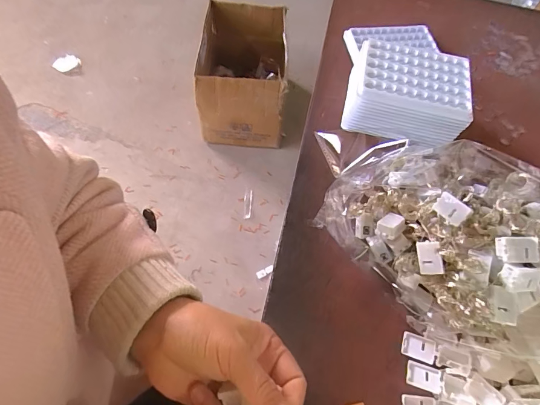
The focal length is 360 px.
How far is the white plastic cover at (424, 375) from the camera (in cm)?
30.6
